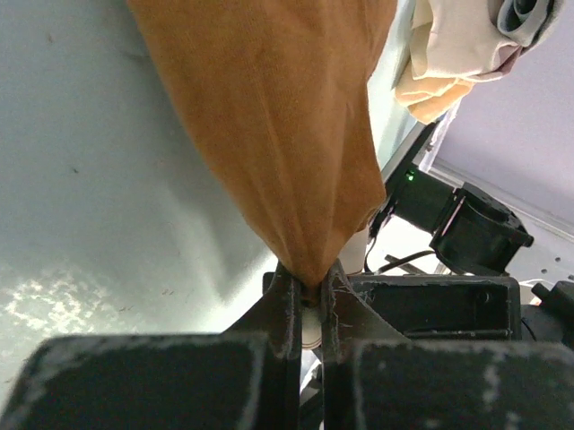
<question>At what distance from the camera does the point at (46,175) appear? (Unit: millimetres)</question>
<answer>80 millimetres.</answer>
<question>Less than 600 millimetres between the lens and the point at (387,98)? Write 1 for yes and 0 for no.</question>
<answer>1</answer>
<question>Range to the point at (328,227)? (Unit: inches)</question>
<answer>4.5 inches.</answer>
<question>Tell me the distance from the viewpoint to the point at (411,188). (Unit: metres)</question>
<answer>0.431 metres.</answer>
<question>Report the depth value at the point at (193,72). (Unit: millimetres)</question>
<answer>86 millimetres.</answer>
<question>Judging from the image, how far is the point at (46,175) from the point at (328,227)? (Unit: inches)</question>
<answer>2.8 inches.</answer>
